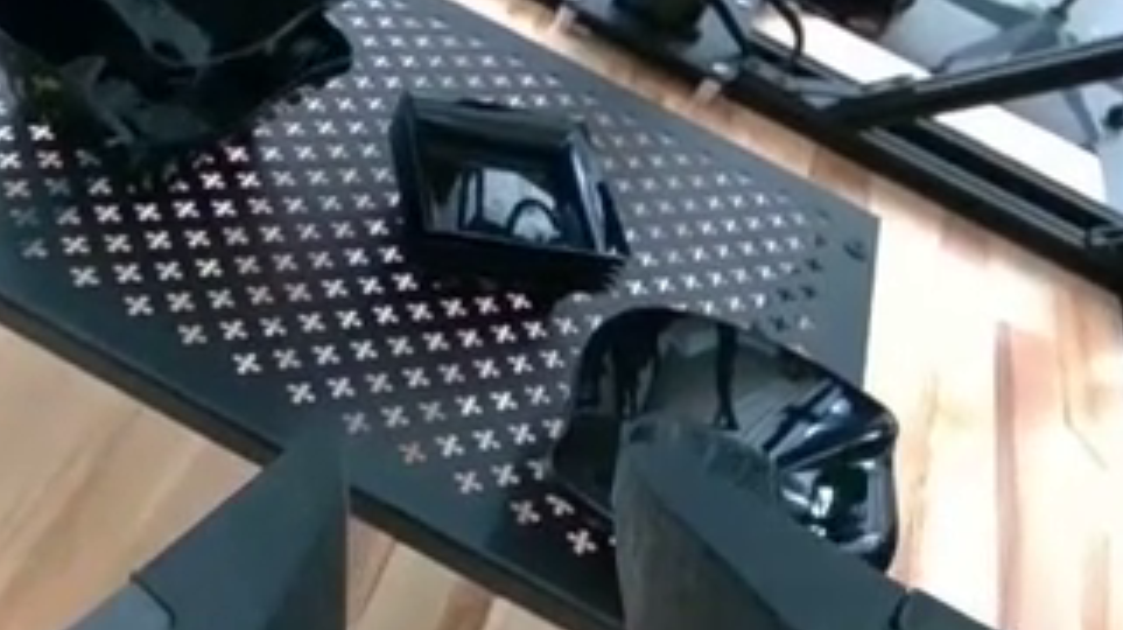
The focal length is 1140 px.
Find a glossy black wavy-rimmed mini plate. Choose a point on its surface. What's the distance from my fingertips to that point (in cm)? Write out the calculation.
Where the fingertips would meet: pixel (504, 503), depth ≈ 11.0 cm
Glossy black wavy-rimmed mini plate: pixel (676, 365), depth ≈ 30.5 cm
Forward = object depth - fingertip depth = 30.5 - 11.0 = 19.5 cm
Right of the fingertips ≈ 6.4 cm
Down from the fingertips ≈ -0.3 cm
Distance = sqrt(forward^2 + right^2 + down^2) = sqrt(19.5^2 + 6.4^2 + (-0.3)^2) = 20.5 cm
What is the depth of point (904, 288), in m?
0.685
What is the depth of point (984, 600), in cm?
53.0
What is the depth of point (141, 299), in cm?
29.7
